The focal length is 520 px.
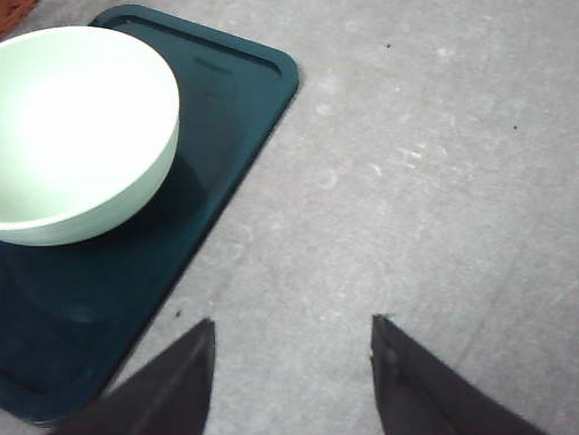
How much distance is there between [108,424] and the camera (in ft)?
0.260

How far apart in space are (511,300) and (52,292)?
9.53 inches

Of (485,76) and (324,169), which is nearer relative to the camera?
(324,169)

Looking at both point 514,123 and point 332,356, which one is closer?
point 332,356

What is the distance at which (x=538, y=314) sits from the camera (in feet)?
0.887

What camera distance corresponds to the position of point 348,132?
334 millimetres

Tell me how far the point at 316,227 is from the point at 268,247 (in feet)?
0.100

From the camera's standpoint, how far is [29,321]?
26.8 centimetres

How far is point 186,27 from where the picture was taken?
376mm

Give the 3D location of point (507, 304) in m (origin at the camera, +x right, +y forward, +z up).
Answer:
(0.114, 0.274, -0.045)

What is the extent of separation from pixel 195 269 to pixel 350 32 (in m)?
0.214

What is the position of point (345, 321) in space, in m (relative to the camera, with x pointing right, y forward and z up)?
(0.029, 0.270, -0.054)

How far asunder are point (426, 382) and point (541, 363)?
199 millimetres

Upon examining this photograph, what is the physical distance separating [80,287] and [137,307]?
0.117 feet

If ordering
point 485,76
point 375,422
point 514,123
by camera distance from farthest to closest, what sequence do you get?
point 485,76, point 514,123, point 375,422

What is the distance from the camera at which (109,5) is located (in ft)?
1.312

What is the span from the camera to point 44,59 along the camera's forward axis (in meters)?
0.299

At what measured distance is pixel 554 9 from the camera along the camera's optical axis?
15.42 inches

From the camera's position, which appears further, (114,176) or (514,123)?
(514,123)

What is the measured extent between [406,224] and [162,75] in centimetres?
15.9

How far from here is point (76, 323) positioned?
0.267 meters

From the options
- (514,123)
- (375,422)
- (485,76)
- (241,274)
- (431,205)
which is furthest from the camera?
(485,76)

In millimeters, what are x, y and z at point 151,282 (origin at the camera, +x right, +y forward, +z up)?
(-73, 275, -34)
